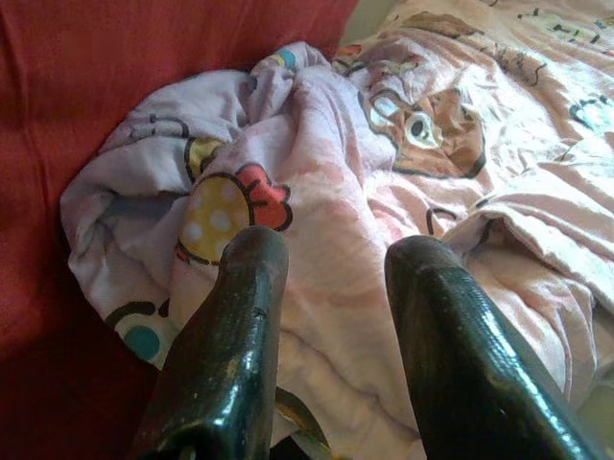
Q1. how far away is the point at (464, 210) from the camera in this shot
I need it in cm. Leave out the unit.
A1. 38.2

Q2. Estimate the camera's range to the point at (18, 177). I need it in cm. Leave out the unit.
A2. 23.9

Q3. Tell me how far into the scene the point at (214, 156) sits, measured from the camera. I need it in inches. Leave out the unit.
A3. 12.5

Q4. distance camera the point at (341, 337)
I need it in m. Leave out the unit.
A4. 0.261

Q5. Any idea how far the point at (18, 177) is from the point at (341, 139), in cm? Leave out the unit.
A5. 24.6

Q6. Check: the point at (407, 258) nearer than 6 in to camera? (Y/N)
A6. Y.

